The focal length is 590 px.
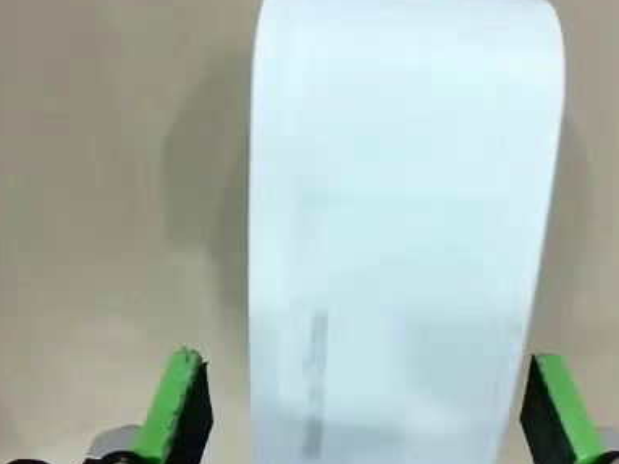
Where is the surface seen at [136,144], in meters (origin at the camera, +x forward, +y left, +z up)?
(0.161, 0.050, 0.024)

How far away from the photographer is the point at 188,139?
158 mm

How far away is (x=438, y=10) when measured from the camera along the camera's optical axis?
0.076 meters

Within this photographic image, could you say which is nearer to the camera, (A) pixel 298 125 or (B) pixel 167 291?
(A) pixel 298 125

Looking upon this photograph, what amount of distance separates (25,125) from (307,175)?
0.397 feet

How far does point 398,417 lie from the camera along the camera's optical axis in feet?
0.311

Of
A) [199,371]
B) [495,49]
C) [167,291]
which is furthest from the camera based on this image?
[167,291]

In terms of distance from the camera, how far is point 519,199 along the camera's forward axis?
0.080 m

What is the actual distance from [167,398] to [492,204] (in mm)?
78

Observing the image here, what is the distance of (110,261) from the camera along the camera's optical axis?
17.5 cm

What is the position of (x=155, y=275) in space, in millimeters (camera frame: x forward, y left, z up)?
(175, 47, -14)

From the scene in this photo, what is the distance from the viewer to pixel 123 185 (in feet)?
0.543

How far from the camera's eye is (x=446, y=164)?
80mm

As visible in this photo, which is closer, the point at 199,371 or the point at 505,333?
the point at 505,333

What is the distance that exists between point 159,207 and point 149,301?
0.032 m

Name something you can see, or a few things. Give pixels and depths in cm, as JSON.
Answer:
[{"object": "clock", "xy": [395, 254], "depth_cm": 8.5}]

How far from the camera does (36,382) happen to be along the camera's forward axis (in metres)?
0.200

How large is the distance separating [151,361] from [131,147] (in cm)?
7.2
